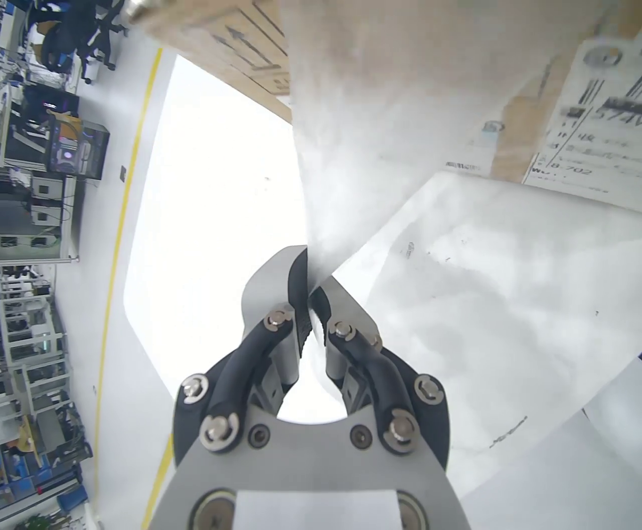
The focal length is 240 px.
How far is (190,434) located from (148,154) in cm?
212.4

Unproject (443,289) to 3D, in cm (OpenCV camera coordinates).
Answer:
(9.8, 1.7, 17.7)

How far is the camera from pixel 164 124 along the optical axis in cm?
37.0

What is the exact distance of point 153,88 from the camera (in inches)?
63.01

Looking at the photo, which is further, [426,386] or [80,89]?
[80,89]

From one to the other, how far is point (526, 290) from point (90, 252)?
11.259 ft

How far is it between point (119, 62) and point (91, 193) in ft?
4.289

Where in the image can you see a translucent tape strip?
(351, 124)

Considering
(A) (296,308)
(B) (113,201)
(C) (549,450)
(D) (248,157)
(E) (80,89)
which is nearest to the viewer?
(A) (296,308)

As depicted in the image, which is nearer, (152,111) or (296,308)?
(296,308)

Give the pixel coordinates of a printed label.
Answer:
[591, 124]

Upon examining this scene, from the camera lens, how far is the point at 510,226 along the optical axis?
0.152 meters

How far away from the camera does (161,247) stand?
0.396 meters

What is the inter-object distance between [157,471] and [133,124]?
278.8 centimetres

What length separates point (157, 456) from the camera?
1.794 m

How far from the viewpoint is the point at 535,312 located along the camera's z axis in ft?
0.483

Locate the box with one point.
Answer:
[241,45]

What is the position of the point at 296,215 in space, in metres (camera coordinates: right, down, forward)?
(-0.016, -0.053, 0.245)

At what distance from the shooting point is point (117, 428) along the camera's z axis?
2297 mm

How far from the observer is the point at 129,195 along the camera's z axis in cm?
186.2
